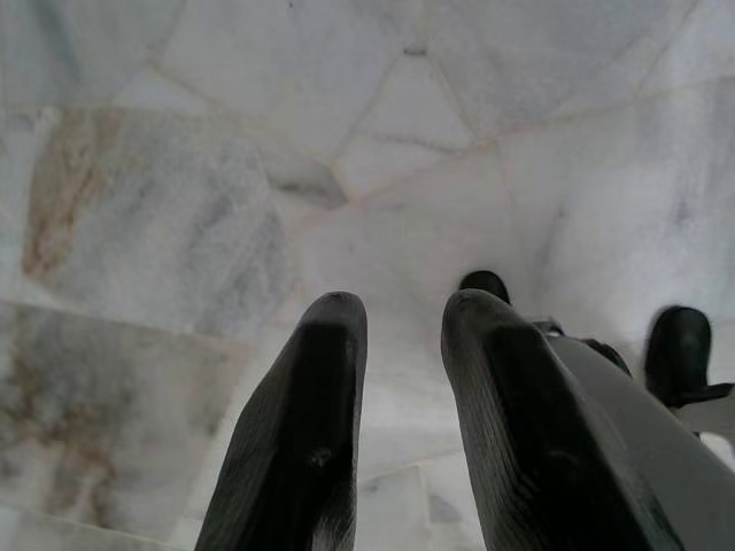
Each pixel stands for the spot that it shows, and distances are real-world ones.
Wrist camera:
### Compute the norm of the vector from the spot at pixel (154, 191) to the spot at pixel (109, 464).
440mm

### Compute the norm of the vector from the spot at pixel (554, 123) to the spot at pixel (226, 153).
478mm

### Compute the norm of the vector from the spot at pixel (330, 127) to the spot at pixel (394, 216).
161mm

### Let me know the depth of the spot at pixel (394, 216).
677mm

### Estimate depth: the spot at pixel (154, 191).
714mm

